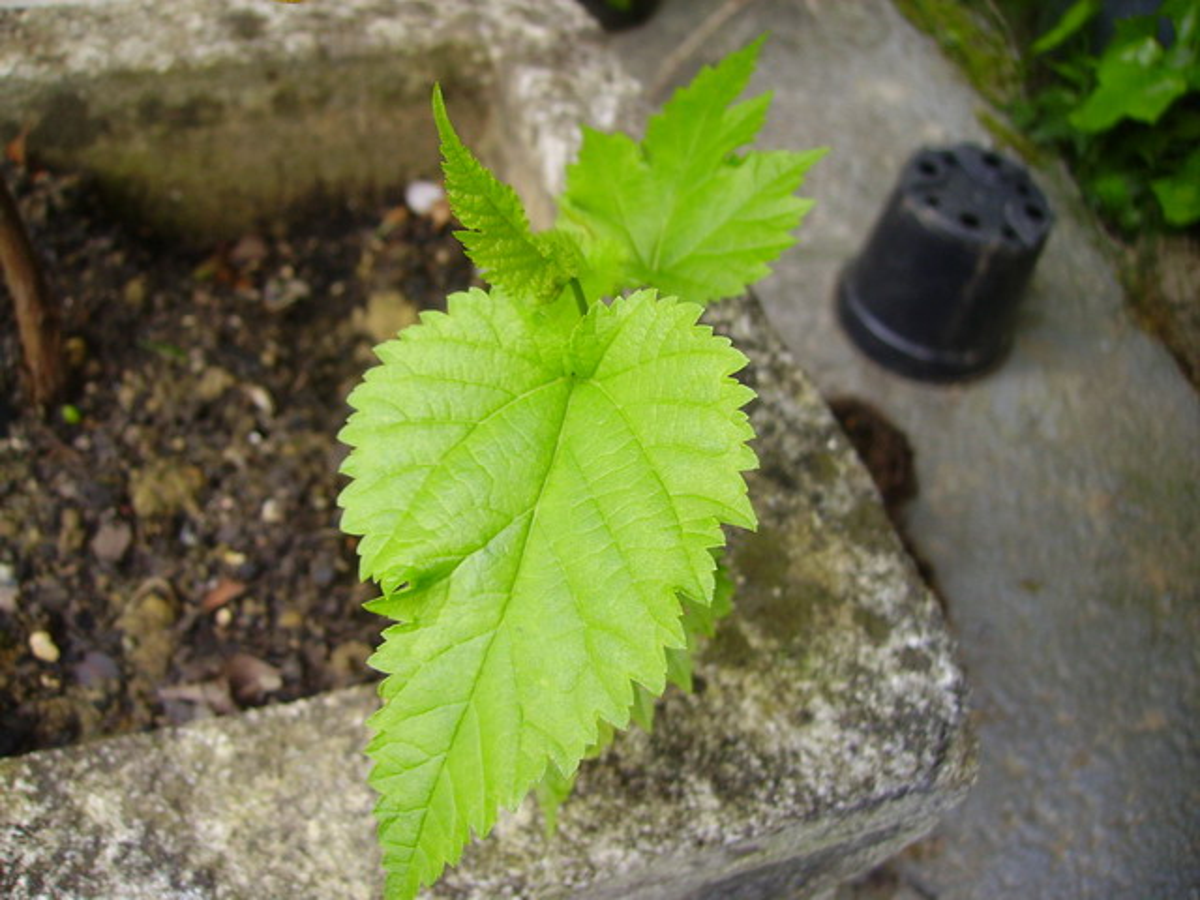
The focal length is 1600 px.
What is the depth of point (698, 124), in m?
0.40
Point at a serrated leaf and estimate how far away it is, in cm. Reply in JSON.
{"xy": [531, 544], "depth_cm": 33.4}
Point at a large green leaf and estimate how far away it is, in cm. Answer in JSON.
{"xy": [689, 194], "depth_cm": 40.6}
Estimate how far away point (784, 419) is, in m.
0.45
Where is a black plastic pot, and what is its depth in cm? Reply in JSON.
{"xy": [945, 265], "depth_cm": 63.4}
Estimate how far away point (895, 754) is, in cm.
40.1
